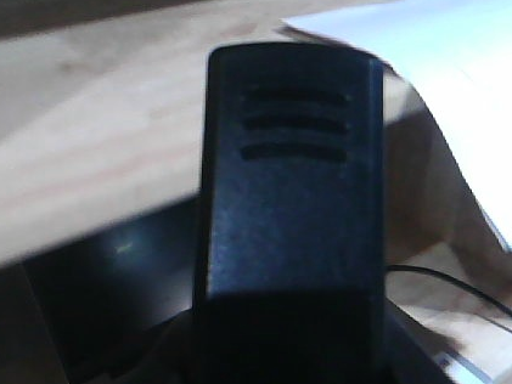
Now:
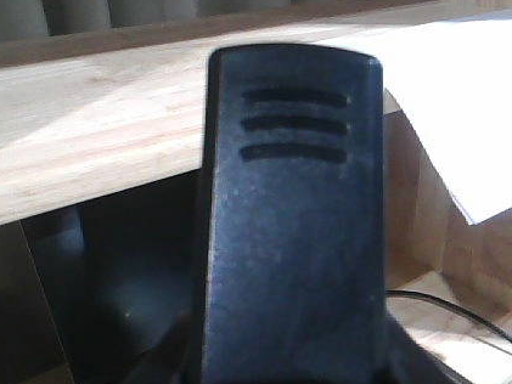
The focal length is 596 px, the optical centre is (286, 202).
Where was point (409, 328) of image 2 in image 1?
[415, 308]
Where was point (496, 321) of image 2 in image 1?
[508, 299]
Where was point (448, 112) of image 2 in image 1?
[482, 112]
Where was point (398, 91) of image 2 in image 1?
[425, 88]
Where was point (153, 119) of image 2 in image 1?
[135, 130]
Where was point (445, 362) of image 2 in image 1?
[452, 346]
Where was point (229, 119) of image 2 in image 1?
moved
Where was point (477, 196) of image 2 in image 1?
out of view
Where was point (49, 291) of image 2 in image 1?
[32, 277]
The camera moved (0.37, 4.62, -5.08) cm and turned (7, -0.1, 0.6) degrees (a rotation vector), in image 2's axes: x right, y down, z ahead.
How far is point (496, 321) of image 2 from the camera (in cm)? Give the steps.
In image 1: (508, 299)
Lens distortion: small
With the camera's turn undone = (508, 299) rotated by (-7, 0.1, -0.6) degrees = (517, 373)
Shift in y = 373 - 321 = 52 px
Pixels from centre = 373 - 202 = 171 px
Depth = (focal length · move down - pixels from centre · move ahead) / shift = (596 · 4.62 - 171 · (-5.08)) / 52 = (2753.52 - (-868.68)) / 52 = 3622.2 / 52 = 69.7 cm
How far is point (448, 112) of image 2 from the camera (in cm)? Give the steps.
In image 1: (482, 112)
Lens distortion: small
With the camera's turn undone = (482, 112) rotated by (-7, 0.1, -0.6) degrees = (480, 183)
Shift in y = 183 - 112 = 71 px
Pixels from centre = 183 - 202 = -19 px
Depth = (focal length · move down - pixels from centre · move ahead) / shift = (596 · 4.62 - (-19) · (-5.08)) / 71 = (2753.52 - 96.52) / 71 = 2657 / 71 = 37.4 cm
